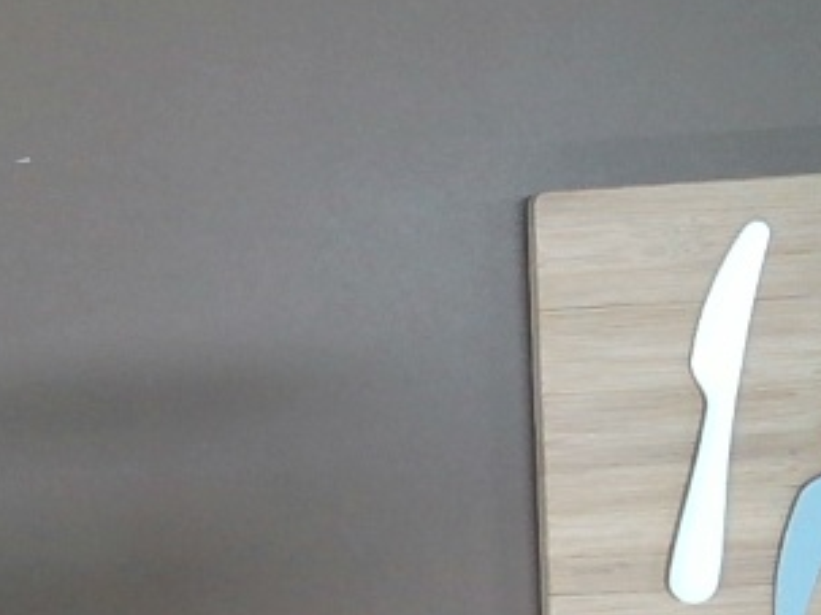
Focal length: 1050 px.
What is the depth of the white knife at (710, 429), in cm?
47.4
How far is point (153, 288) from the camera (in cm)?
48.3
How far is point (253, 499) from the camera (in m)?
0.49
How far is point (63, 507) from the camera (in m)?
0.50
